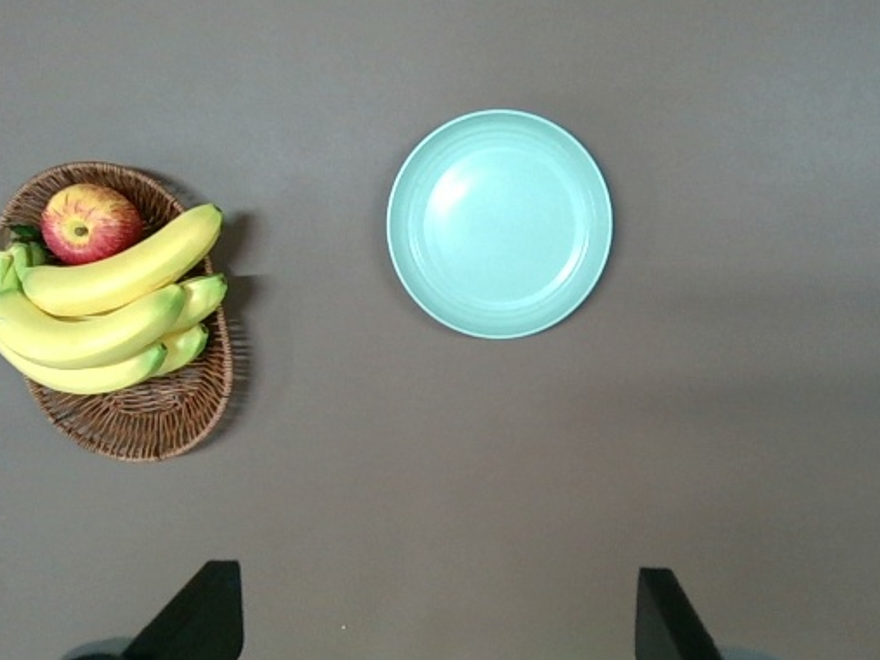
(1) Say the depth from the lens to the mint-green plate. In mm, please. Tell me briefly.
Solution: Maybe 609 mm.
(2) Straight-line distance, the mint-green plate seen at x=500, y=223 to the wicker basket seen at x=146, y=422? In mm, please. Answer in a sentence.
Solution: It's about 395 mm.
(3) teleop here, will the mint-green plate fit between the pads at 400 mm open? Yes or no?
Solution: Yes
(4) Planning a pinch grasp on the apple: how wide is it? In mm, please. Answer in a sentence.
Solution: My estimate is 75 mm.
